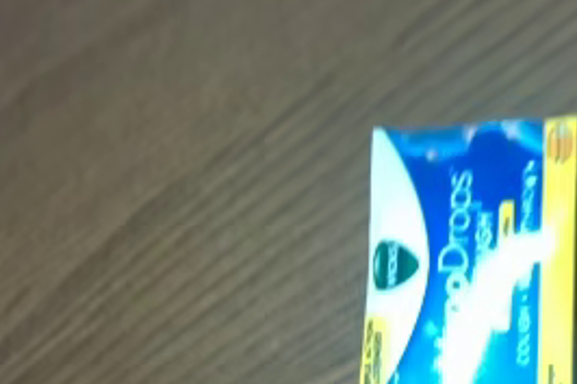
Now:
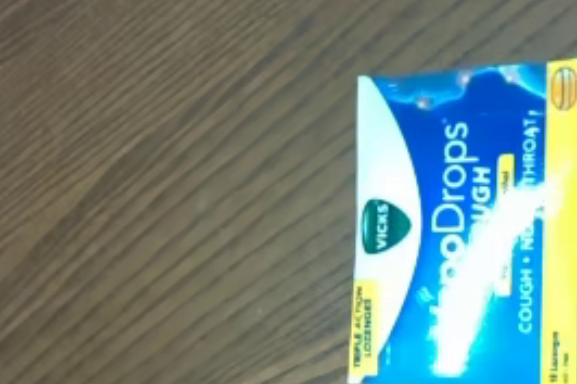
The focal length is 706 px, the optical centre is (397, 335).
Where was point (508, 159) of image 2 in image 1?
[509, 206]
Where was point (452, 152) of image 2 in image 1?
[457, 199]
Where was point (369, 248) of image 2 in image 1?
[380, 285]
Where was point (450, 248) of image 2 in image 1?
[454, 286]
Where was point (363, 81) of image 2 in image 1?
[377, 134]
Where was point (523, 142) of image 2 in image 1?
[523, 191]
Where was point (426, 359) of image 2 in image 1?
out of view
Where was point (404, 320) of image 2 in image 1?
[411, 351]
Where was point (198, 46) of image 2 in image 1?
[225, 100]
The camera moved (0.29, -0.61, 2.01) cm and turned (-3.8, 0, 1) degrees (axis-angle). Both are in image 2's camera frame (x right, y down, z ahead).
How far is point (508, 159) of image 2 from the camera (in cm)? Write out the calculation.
Match in image 1: (509, 206)
Lens distortion: small
Without the rotation = (509, 206) rotated by (3.8, 0, -1) degrees = (508, 155)
Disparity in y = 155 - 159 = -4 px, too small to triangulate
Depth by eye ≈ 23.7 cm
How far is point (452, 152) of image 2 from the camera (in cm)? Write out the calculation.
Match in image 1: (457, 199)
Lens distortion: small
Without the rotation = (457, 199) rotated by (3.8, 0, -1) degrees = (455, 149)
Disparity in x = 455 - 452 = 3 px, too small to triangulate
Depth by eye ≈ 24.3 cm
